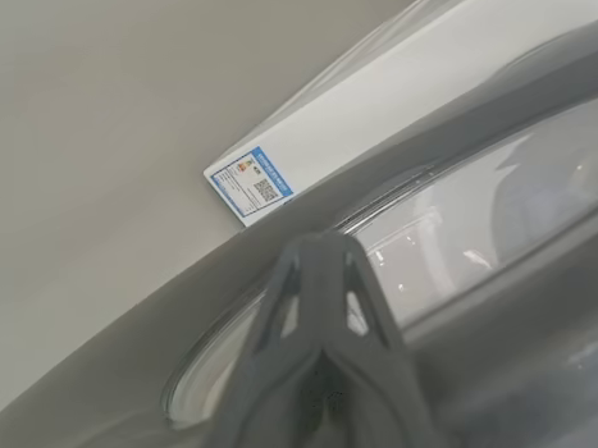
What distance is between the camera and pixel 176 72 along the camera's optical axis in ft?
2.469

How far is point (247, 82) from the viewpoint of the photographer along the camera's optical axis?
0.811 m

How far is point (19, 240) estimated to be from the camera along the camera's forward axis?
0.606 m

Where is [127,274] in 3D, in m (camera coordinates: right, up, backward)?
(-0.172, -0.050, -0.659)

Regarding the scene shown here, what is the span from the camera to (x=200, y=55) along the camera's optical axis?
775mm

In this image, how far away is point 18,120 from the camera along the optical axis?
628 millimetres

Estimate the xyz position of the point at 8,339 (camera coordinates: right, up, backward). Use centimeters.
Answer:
(-25.3, -10.0, -58.1)

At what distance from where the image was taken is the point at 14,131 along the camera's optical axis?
625mm

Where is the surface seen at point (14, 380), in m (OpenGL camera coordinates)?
(-0.243, -0.133, -0.577)

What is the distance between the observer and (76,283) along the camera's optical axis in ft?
2.055

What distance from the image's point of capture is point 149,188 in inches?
27.41

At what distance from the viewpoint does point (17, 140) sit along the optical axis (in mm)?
624
